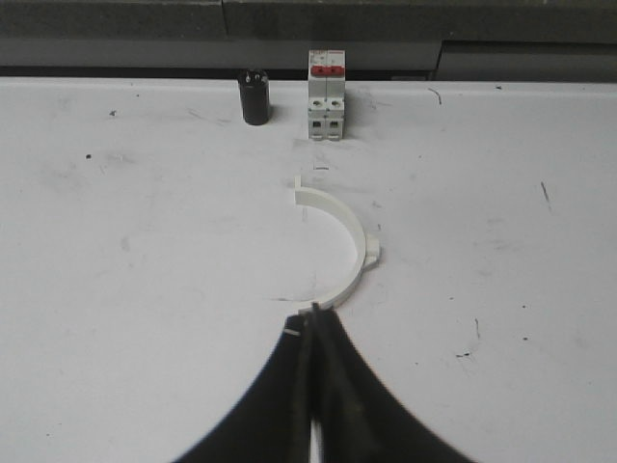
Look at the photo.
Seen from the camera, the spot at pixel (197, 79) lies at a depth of 55 cm.
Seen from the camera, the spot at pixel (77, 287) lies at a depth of 39 cm.
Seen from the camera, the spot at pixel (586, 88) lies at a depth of 53 cm.
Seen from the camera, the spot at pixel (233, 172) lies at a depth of 46 cm.
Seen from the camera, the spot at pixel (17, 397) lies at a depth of 34 cm.
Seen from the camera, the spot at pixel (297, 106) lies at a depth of 52 cm.
